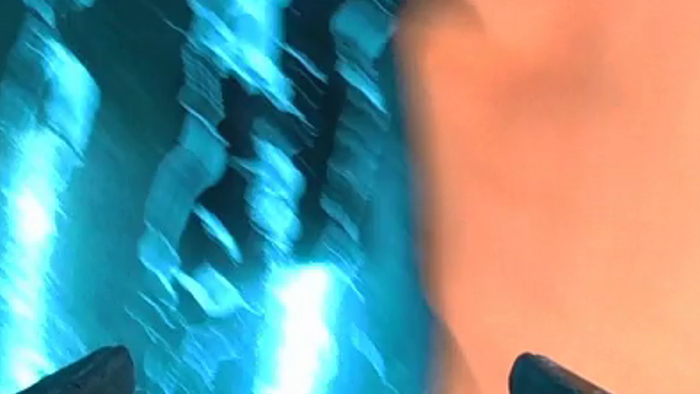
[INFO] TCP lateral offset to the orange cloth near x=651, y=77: 0.11 metres right.
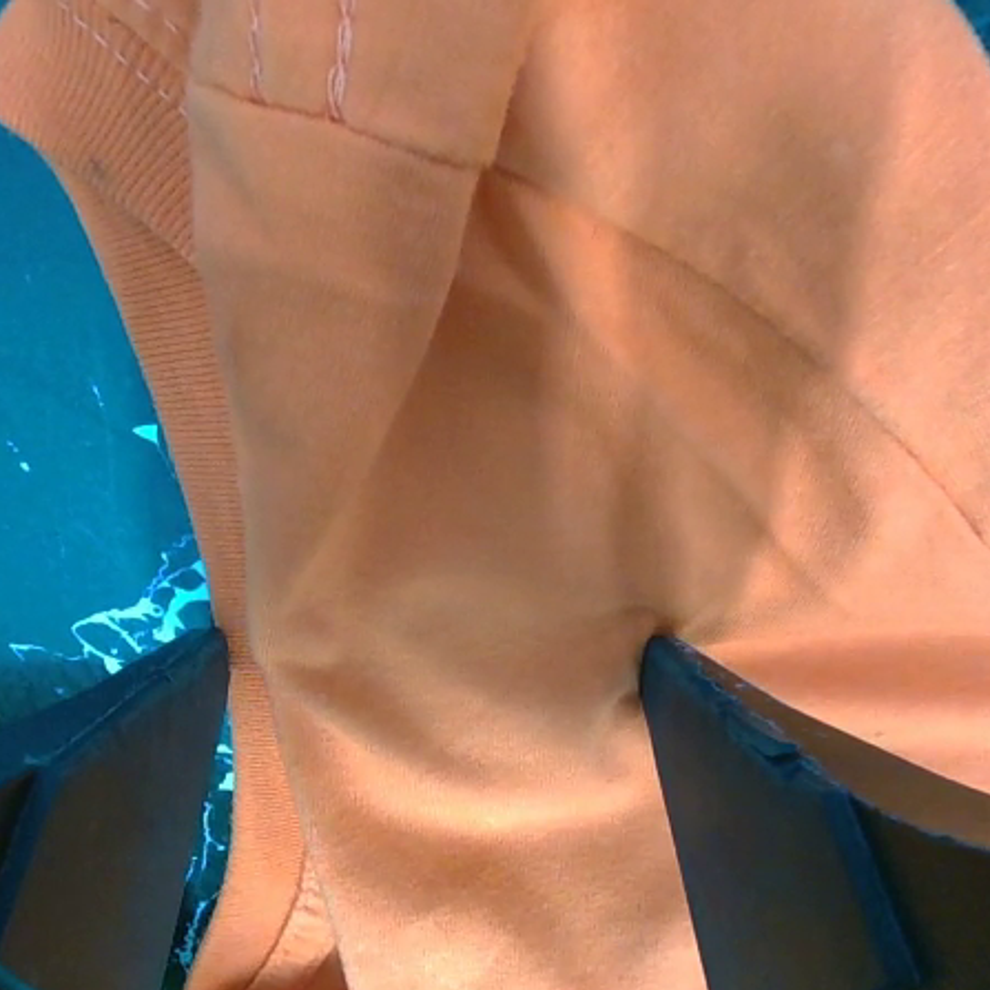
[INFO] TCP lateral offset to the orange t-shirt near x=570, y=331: 0.02 metres right.
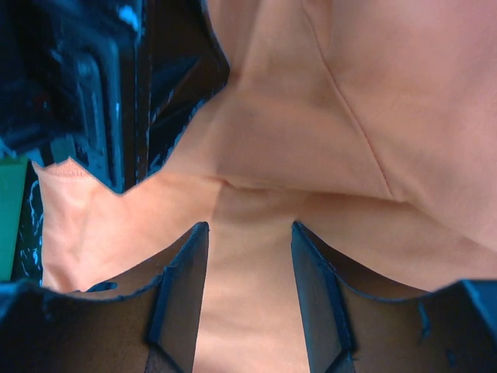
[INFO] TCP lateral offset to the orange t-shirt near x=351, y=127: 0.05 metres right.
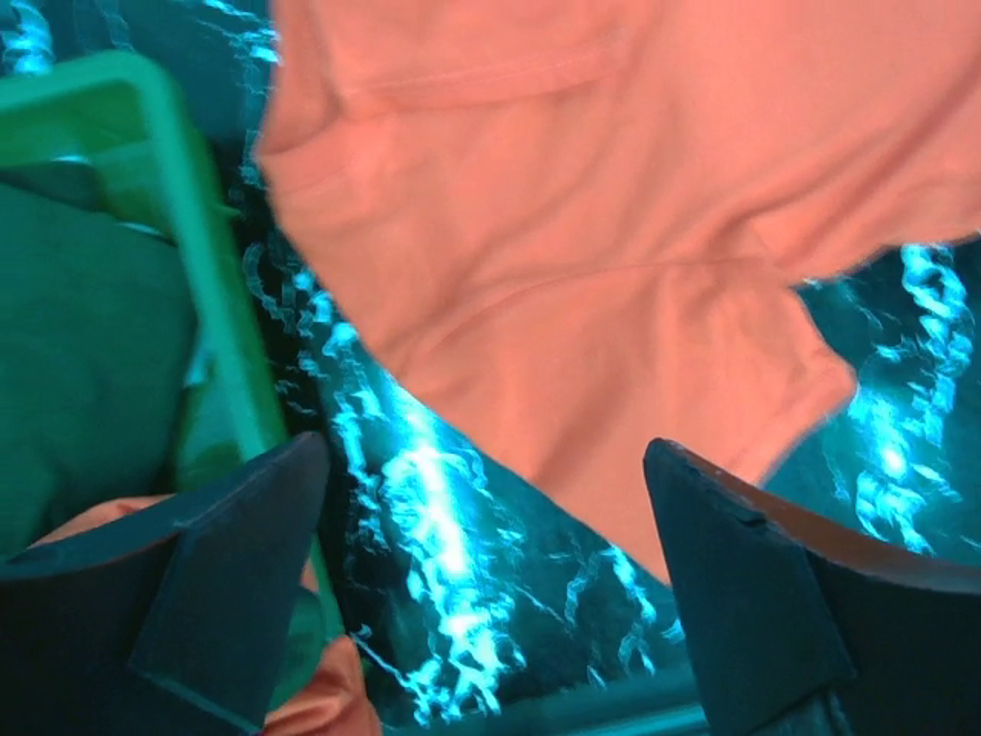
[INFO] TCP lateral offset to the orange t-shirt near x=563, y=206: 0.04 metres right.
